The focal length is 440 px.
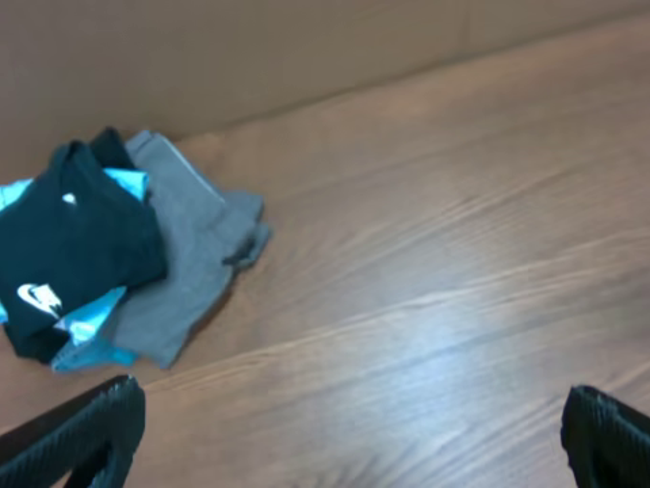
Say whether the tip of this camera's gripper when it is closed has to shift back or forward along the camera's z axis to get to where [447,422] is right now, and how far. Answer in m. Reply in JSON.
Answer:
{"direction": "forward", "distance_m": 0.409}

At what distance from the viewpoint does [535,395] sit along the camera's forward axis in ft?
1.65

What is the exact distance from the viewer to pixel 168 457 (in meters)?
0.53

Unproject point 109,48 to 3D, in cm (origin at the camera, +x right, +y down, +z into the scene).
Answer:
(-26.9, -24.5, 56.7)

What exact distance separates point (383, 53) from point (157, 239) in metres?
0.45

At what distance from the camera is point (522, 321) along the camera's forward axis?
542 mm

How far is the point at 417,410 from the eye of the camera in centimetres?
51.4

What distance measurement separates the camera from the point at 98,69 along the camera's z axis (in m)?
0.59

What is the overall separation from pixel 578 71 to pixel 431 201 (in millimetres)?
362

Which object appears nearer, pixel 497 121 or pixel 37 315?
pixel 37 315

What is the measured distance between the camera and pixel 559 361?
1.693 ft

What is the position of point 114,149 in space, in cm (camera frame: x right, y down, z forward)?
(-26.4, -11.9, 57.3)

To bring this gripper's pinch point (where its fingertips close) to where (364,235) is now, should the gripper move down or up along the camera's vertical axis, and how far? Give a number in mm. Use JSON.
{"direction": "up", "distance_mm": 46}

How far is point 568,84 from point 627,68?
11.0cm

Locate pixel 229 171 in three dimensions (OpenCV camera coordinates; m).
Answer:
(-0.147, -0.113, 0.697)

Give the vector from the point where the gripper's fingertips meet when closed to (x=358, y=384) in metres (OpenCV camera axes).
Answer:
(0.035, 0.137, 0.441)

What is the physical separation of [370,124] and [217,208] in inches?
11.37

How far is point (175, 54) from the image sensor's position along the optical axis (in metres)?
0.60

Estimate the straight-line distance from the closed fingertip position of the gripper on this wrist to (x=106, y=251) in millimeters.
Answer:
457

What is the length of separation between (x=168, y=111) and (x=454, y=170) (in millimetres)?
440

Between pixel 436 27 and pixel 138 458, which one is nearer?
pixel 138 458

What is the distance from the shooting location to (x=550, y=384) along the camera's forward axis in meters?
0.51

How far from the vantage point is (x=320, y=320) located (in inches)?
22.66

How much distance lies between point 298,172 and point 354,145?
0.10 metres

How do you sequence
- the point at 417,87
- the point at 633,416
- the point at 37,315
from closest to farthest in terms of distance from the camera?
the point at 633,416
the point at 37,315
the point at 417,87

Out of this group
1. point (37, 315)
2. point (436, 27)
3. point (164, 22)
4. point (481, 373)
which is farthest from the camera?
point (436, 27)

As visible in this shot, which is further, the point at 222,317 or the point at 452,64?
the point at 452,64
